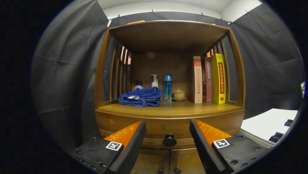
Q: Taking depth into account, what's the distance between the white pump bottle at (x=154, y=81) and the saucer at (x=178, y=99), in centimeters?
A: approximately 21.2 cm
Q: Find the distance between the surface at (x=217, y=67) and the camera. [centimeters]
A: approximately 38.6 cm
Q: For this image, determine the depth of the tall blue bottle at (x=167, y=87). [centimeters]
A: approximately 60.7 cm
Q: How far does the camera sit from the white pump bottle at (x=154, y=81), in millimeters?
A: approximately 640 mm
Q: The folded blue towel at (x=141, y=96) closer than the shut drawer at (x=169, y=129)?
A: nope
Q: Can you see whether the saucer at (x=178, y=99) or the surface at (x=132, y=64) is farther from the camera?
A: the surface at (x=132, y=64)
